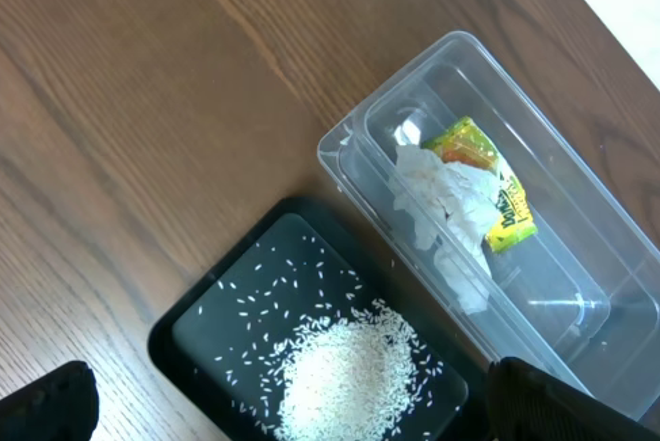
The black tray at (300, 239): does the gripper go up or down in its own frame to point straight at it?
Down.
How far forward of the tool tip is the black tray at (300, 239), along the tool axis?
29 centimetres.
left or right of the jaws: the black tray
Right.
